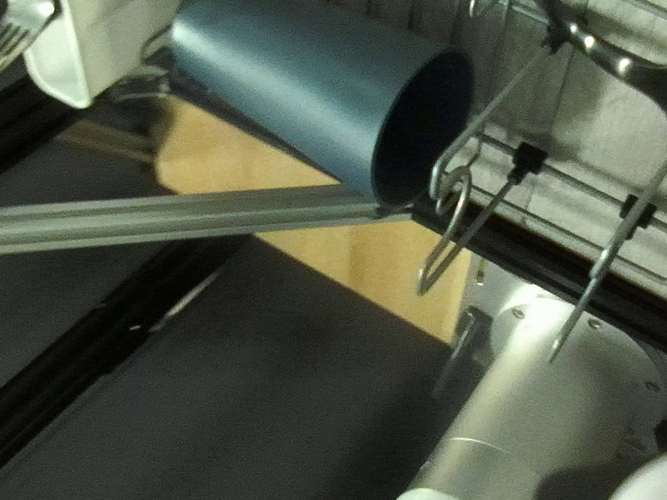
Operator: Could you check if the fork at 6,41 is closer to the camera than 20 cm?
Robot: No
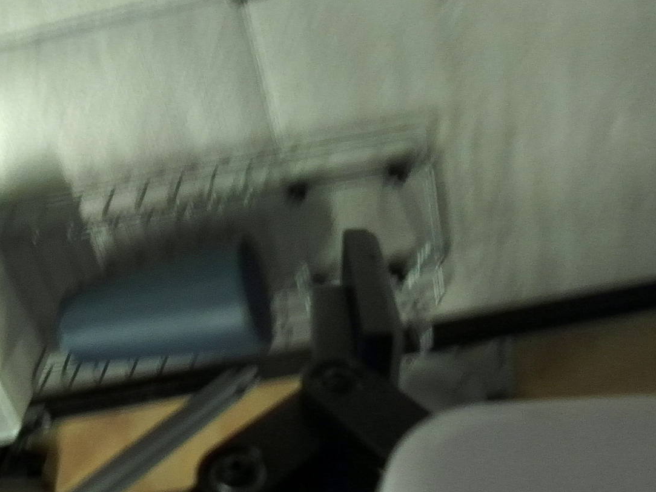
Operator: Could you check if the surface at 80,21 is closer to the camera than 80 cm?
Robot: Yes
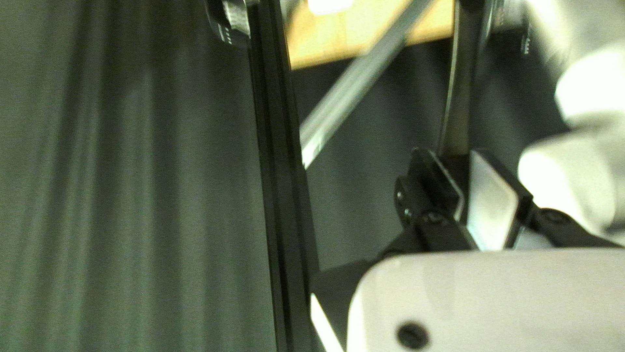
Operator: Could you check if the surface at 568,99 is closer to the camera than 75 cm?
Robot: Yes
